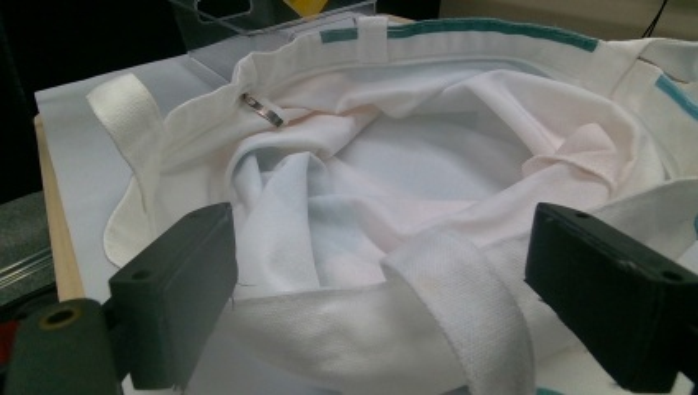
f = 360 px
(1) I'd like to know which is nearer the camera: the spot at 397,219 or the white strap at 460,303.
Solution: the white strap at 460,303
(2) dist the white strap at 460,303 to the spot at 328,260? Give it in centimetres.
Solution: ~10.7 cm
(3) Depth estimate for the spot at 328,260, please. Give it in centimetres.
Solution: ~19.2 cm
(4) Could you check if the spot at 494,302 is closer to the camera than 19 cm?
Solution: yes
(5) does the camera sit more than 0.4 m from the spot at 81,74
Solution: yes
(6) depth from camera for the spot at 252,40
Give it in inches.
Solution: ~12.8 in
